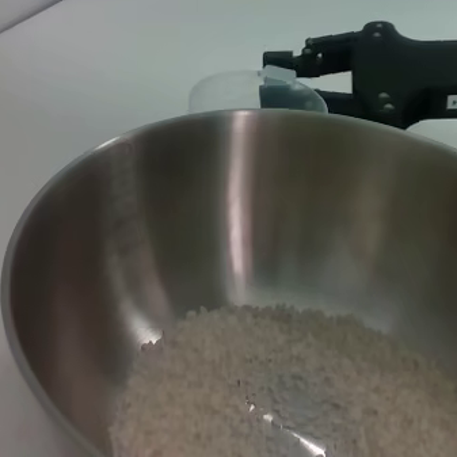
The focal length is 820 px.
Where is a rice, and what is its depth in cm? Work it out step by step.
Position in the image: (294, 381)
Edge pixels: (128, 382), (453, 382)
Size in the image = 453 - 128 = 325 px
Physical size ~ 13.8 cm
Distance = focal length * physical size / size in the image = 820 * 13.8 / 325 = 34.8 cm
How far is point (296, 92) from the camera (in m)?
0.45
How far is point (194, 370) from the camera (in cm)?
35.3
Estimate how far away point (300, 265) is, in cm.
39.3
